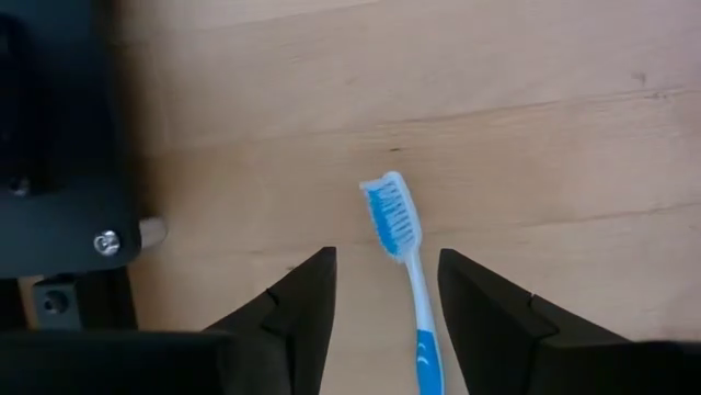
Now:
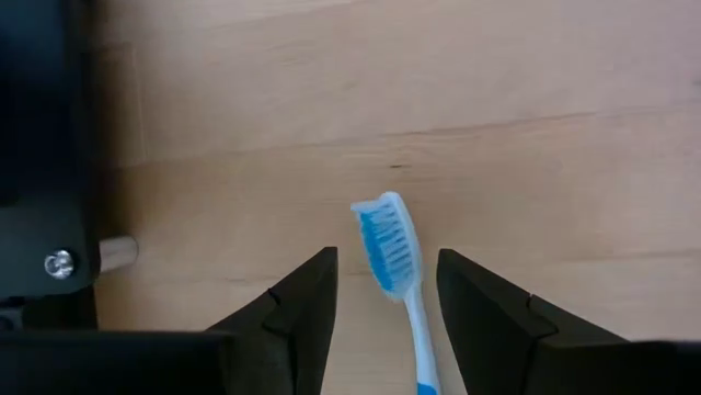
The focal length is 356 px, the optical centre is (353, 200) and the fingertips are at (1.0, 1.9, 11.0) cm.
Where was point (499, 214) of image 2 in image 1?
[485, 187]
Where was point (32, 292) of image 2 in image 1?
[80, 268]
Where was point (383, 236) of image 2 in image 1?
[388, 209]
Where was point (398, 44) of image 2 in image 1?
[393, 43]
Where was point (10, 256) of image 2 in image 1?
[59, 237]
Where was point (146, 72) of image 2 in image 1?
[163, 69]
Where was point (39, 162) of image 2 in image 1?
[80, 153]
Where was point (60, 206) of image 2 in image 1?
[103, 192]
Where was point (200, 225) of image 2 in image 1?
[223, 205]
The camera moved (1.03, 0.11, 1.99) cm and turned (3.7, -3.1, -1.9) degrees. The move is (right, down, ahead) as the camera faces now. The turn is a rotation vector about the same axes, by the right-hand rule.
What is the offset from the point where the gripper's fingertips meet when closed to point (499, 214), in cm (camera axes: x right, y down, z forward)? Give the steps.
Same point in image 1: (485, 187)
Lens distortion: small
With the camera's turn undone = (485, 187) rotated by (-3.7, 3.1, 1.9) degrees = (507, 215)
Disparity in x = 507 - 499 = 8 px, too small to triangulate
Depth ~ 11.9 cm
Right of the camera = (x - centre x) * depth / focal length = (499 - 353) * 11.9 / 356 = 4.9 cm
Down from the camera = (y - centre y) * depth / focal length = (214 - 200) * 11.9 / 356 = 0.5 cm
Offset = (right, down, depth) - fingertips = (4.9, 0.5, 11.9) - (1.0, 1.9, 11.0) = (3.9, -1.4, 0.9) cm
Between the fingers? maybe
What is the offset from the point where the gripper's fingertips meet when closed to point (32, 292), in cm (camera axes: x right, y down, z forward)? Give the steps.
Same point in image 1: (80, 268)
Lens distortion: small
With the camera's turn undone = (80, 268) rotated by (-3.7, 3.1, 1.9) degrees = (104, 280)
Disparity in x = 104 - 32 = 72 px
Pixels from centre = 104 - 353 = -249 px
Depth = (focal length * move right - pixels from centre * move ahead) / disparity = (356 * 1.03 - (-249) * 1.99) / 72 = (366.68 - (-495.51)) / 72 = 862.19 / 72 = 12.0 cm
Right of the camera ~ -11.0 cm
Down from the camera ~ 3.1 cm
Offset = (right, down, depth) - fingertips = (-11.0, 3.1, 12.0) - (1.0, 1.9, 11.0) = (-12.0, 1.2, 1.0) cm
Between the fingers? no
